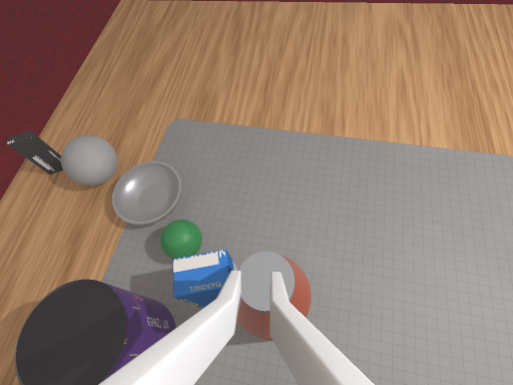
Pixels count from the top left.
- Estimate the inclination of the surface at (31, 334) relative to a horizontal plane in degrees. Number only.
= 0
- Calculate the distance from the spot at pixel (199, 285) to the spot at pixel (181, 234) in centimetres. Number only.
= 7
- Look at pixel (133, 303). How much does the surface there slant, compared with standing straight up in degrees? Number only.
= 0
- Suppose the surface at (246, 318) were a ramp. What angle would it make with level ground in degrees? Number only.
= 66
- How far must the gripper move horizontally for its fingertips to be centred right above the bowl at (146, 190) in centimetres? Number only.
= 20
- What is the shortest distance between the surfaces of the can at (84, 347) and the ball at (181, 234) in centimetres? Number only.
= 4
